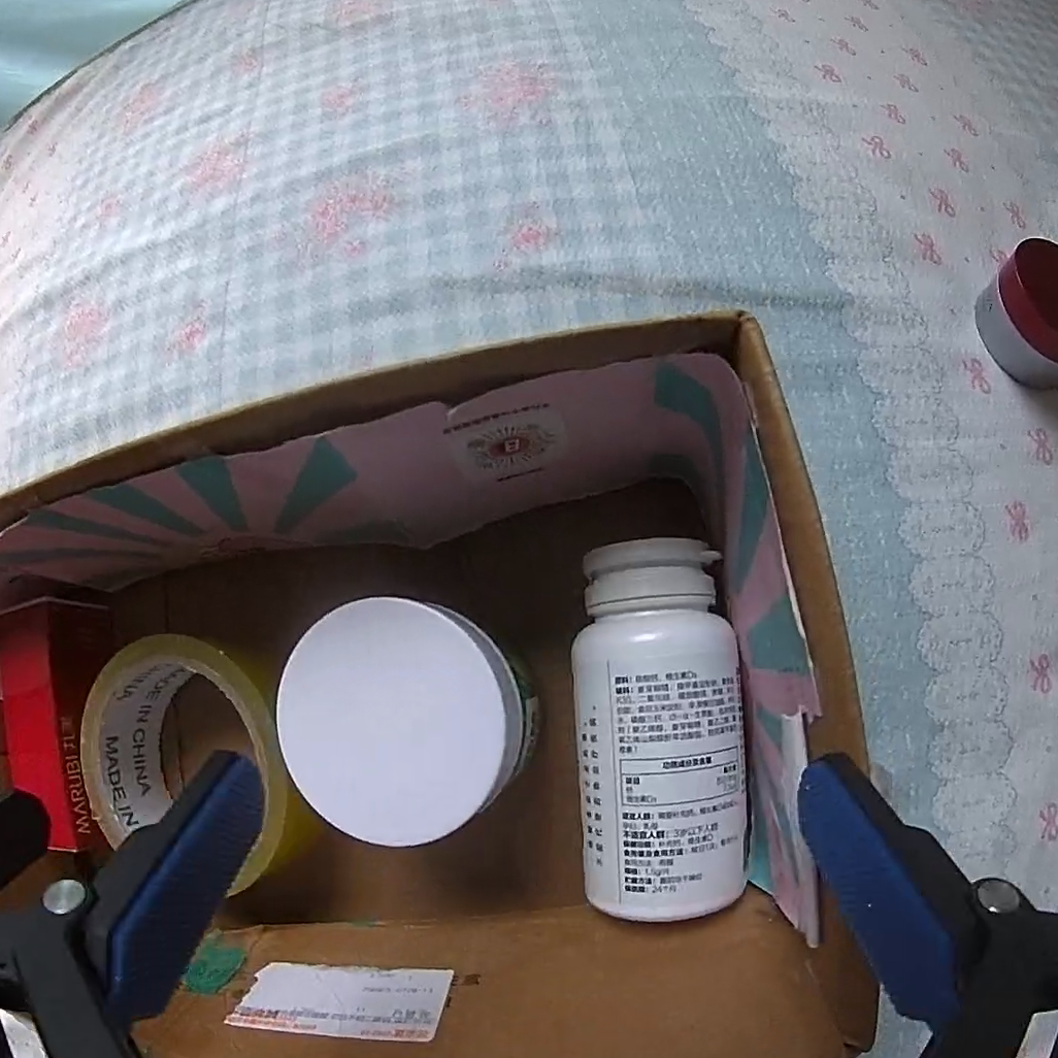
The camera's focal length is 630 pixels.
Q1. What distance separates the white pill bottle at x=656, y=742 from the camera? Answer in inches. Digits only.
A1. 6.3

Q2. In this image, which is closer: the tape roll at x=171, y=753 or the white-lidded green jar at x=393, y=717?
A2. white-lidded green jar

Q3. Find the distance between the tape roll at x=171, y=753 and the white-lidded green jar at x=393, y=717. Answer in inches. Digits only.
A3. 5.4

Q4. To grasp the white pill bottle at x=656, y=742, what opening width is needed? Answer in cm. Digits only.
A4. 4.6

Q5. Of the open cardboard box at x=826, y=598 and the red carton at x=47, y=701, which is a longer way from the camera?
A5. red carton

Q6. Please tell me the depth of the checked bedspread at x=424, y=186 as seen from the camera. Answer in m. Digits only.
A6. 0.241

